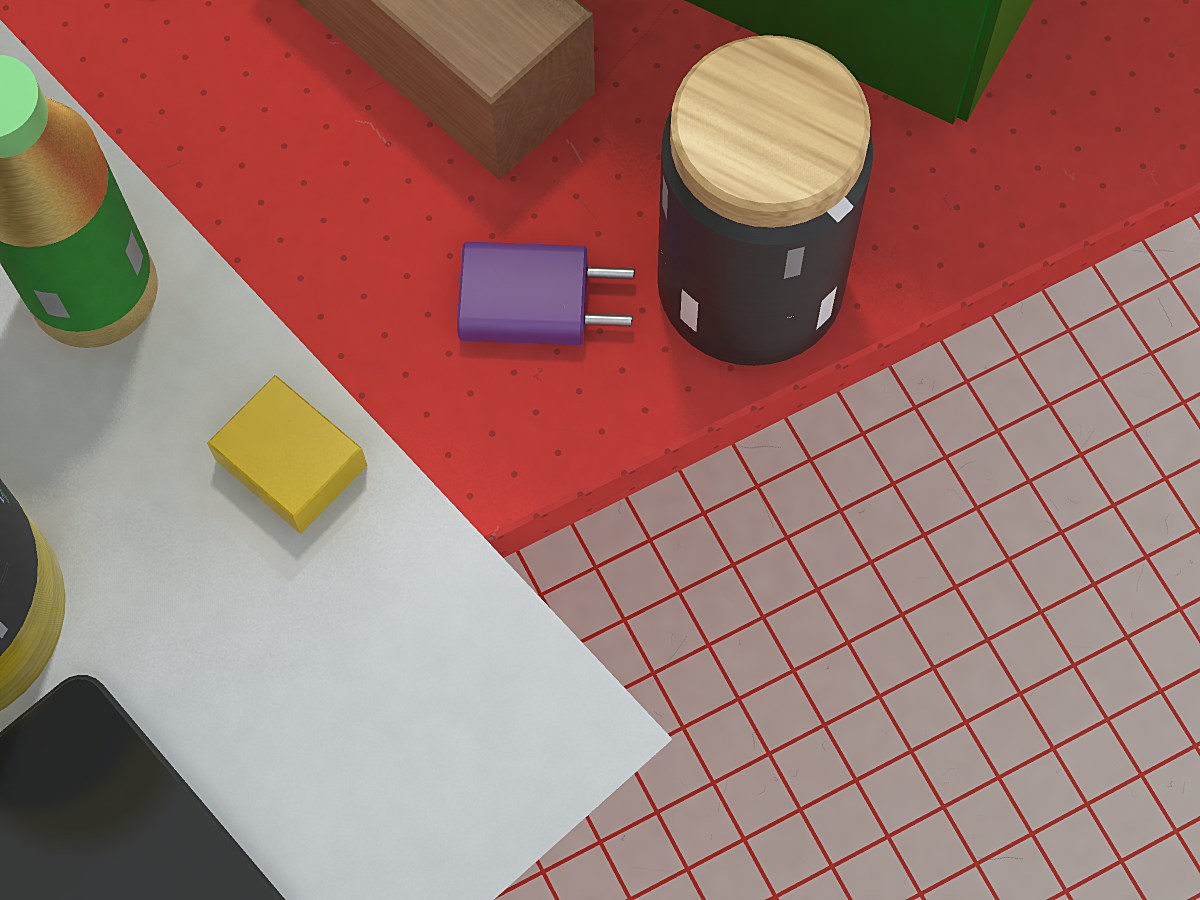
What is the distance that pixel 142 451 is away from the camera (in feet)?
2.659

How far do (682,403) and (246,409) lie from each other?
6.19 inches

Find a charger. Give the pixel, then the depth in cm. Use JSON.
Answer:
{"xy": [529, 293], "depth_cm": 81.5}

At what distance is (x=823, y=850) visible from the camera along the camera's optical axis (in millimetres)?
1449

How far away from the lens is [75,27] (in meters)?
0.874

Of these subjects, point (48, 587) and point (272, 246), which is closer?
point (48, 587)

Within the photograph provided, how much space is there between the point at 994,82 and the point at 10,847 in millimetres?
459

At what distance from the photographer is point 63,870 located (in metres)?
0.749

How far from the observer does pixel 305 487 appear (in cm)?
78.5

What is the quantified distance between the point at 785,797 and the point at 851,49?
2.379 feet

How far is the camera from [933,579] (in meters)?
1.513

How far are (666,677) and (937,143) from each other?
69.9 cm

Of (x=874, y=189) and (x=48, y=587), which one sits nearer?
(x=48, y=587)

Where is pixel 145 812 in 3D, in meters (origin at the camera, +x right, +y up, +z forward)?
(-0.154, -0.123, 0.756)

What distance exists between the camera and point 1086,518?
152.7 cm

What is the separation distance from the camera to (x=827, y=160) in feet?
2.320

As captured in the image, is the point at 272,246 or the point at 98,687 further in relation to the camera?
the point at 272,246

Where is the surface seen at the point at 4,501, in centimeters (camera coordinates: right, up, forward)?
(-19.2, -1.7, 71.9)
